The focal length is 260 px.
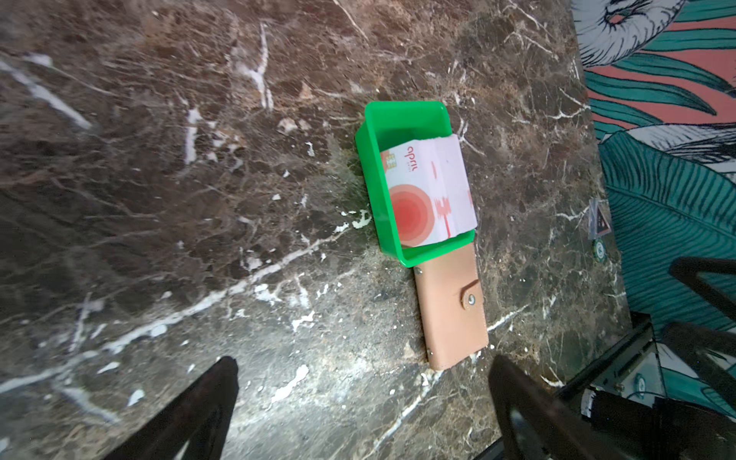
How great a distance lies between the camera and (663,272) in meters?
0.486

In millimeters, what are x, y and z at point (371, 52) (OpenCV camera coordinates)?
(11, -166, 268)

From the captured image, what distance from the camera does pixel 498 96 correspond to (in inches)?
14.32

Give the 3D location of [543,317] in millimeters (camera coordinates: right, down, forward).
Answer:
(250, 120, 352)

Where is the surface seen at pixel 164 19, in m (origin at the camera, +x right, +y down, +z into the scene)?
(-0.141, -0.138, 0.185)

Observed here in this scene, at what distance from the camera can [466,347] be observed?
0.258 metres

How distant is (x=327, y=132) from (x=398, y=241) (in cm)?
11.2

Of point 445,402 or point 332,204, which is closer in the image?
point 332,204

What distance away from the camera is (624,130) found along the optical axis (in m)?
0.514

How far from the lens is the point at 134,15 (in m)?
0.177

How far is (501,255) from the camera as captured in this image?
327mm

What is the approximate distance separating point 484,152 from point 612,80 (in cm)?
44.0

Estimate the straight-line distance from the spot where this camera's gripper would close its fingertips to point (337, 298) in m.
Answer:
0.127

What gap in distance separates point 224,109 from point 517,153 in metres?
0.371

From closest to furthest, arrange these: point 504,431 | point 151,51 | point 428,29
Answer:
point 504,431
point 151,51
point 428,29

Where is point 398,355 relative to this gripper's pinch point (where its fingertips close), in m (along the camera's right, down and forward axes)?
(0.035, 0.065, 0.146)

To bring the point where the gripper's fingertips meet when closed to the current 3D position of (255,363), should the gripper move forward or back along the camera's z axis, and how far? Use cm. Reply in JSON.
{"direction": "forward", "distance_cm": 9.1}

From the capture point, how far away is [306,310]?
0.680 feet

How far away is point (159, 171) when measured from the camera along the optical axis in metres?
0.173

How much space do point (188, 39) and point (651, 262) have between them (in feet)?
2.563

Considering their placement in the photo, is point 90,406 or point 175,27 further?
point 175,27

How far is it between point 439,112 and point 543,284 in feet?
0.917

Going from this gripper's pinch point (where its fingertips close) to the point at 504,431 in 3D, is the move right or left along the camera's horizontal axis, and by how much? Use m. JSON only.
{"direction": "right", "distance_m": 0.048}

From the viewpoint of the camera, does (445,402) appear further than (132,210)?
Yes

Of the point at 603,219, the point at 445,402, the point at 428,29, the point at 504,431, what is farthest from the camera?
the point at 603,219

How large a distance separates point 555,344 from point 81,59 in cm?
54.8

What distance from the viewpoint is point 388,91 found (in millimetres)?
272
